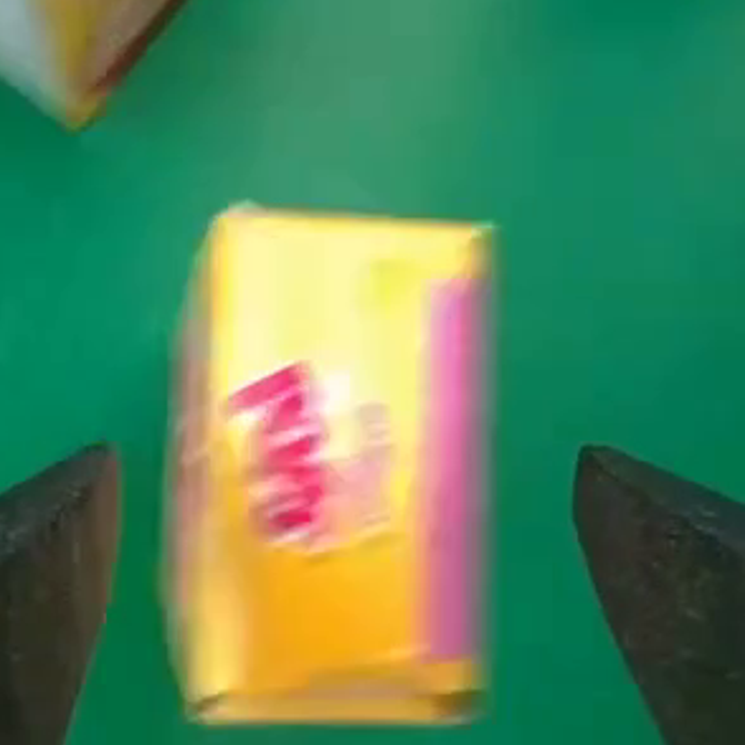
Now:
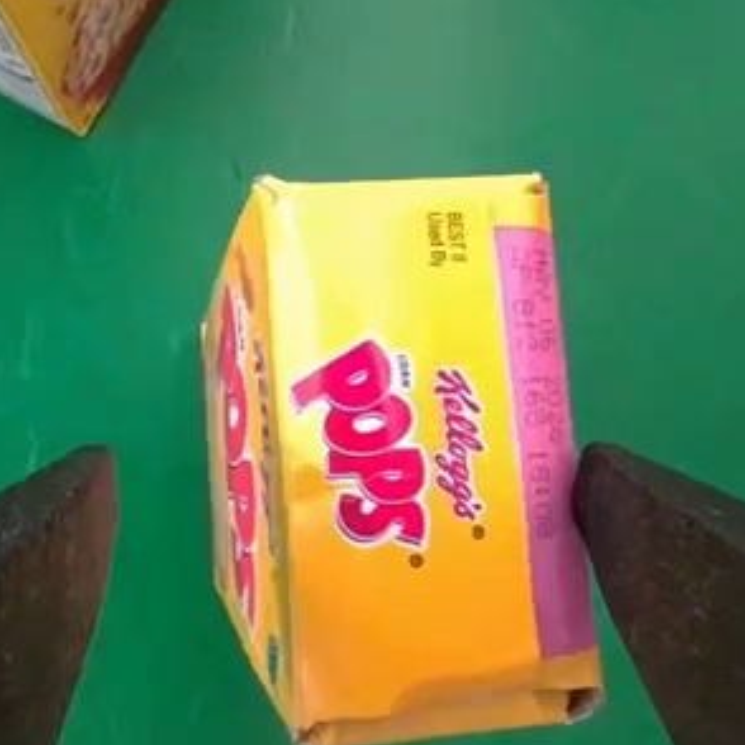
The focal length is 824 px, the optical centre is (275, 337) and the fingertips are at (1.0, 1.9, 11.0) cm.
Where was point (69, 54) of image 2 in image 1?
[85, 51]
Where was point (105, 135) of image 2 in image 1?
[100, 129]
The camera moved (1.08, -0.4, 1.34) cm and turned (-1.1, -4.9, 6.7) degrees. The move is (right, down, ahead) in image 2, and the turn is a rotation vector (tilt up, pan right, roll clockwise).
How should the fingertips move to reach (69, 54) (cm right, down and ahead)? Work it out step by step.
Same point in image 1: (85, 51)
Lens distortion: small
With the camera's turn undone = (85, 51) rotated by (1.1, 4.9, -6.7) degrees = (124, 58)
Shift in x = 124 - 69 = 55 px
Pixels from centre = 124 - 275 = -151 px
Depth = (focal length · move right - pixels from centre · move ahead) / shift = (824 · 1.08 - (-151) · 1.34) / 55 = (889.92 - (-202.34)) / 55 = 1092.26 / 55 = 19.9 cm
Right of the camera = (x - centre x) · depth / focal length = (69 - 275) · 19.9 / 824 = -5.0 cm
Down from the camera = (y - centre y) · depth / focal length = (54 - 337) · 19.9 / 824 = -6.8 cm
Offset = (right, down, depth) - fingertips = (-5.0, -6.8, 19.9) - (1.0, 1.9, 11.0) = (-6.0, -8.7, 8.9) cm
Is that point where the fingertips would close? no
